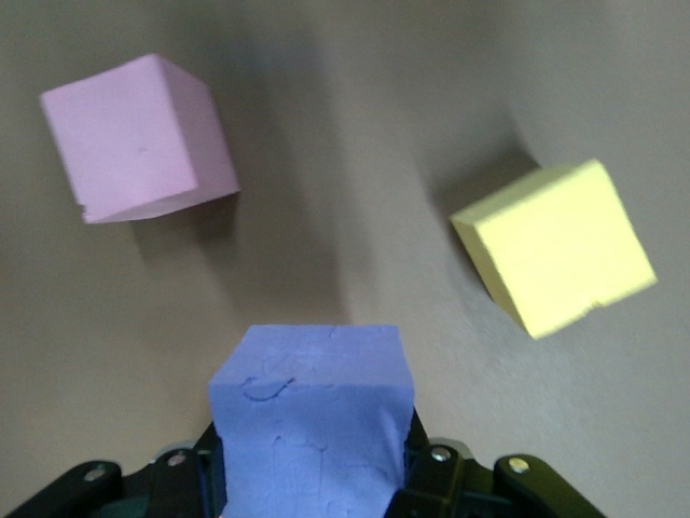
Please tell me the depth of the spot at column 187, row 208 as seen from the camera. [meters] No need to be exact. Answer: I'd estimate 0.25 m.
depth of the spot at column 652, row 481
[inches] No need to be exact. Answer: The spot at column 652, row 481 sits about 10 in away.
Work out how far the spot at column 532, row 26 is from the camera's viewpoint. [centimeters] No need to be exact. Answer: About 22 cm from the camera.
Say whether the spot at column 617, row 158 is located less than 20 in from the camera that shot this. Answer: yes
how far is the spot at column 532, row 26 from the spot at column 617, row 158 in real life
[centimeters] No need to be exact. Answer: 9 cm
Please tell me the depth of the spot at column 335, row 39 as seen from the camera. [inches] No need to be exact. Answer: Its depth is about 9 in.
